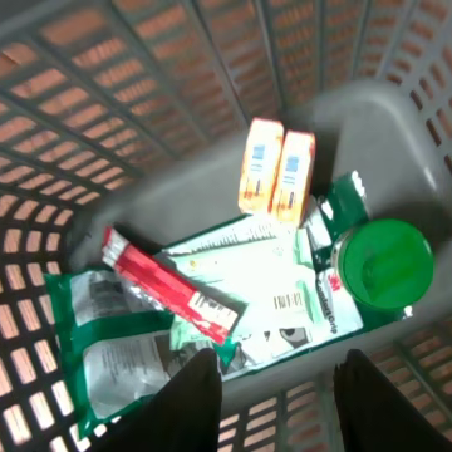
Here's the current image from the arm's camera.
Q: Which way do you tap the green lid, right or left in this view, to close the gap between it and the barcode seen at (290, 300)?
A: left
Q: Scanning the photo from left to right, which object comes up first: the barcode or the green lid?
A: the barcode
